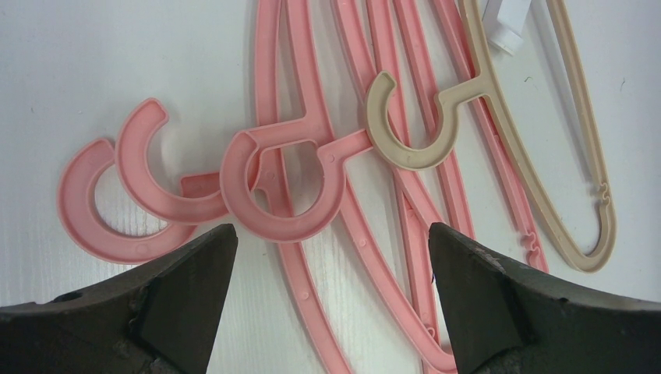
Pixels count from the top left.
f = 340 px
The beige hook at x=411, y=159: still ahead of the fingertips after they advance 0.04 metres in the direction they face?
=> yep
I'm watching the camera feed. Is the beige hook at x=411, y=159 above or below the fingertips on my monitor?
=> above
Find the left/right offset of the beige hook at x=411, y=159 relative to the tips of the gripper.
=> 0.057 metres to the right
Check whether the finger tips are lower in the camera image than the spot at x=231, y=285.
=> nope
